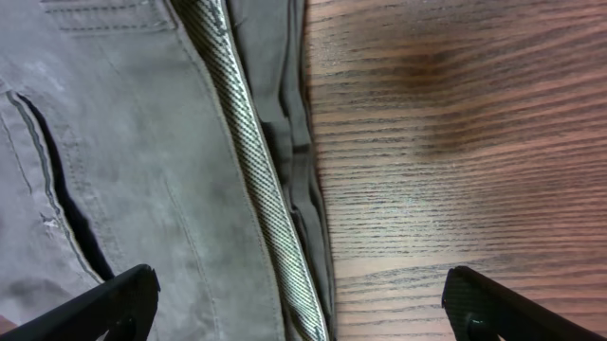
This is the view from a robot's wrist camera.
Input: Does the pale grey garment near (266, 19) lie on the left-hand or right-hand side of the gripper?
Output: I'm going with left.
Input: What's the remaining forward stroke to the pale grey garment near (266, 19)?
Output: Approx. 0.057 m.
